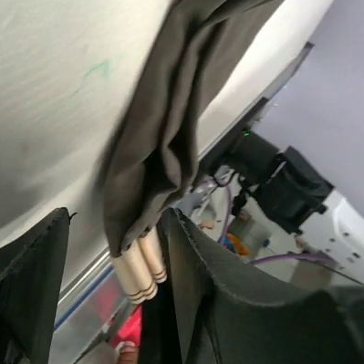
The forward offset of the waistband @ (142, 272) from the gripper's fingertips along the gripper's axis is 0.2 inches.
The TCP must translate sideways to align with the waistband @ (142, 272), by 0.4 inches to the right.
